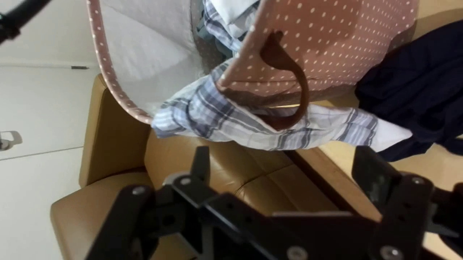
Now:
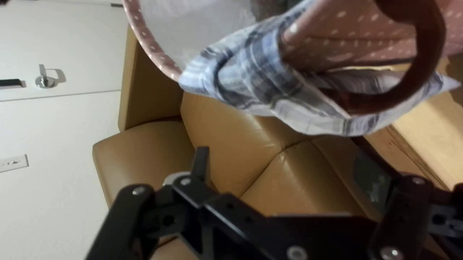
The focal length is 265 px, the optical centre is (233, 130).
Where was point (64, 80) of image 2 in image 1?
[20, 141]
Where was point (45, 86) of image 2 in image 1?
[1, 148]
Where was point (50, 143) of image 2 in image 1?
[3, 207]
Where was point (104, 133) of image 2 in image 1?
[63, 193]
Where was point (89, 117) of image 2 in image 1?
[46, 176]
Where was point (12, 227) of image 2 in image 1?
out of view
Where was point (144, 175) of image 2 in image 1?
hidden
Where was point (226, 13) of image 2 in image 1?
[181, 74]
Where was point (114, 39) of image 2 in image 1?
[73, 99]
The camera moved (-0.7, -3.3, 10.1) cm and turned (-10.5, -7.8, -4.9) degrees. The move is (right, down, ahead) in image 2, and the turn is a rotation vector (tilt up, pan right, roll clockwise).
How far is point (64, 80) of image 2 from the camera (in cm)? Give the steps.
Match in image 1: (20, 141)
Lens distortion: small
Corrected for the turn = (20, 141) rotated by (10.5, 7.8, 4.9) degrees = (73, 78)
Disparity in x = 73 - 64 = 9 px, too small to triangulate
Depth ≈ 159.8 cm
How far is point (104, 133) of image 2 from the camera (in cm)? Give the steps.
Match in image 1: (63, 193)
Lens distortion: small
Corrected for the turn = (63, 193) rotated by (10.5, 7.8, 4.9) degrees = (111, 129)
Disparity in x = 111 - 104 = 7 px, too small to triangulate
Depth ≈ 149.0 cm
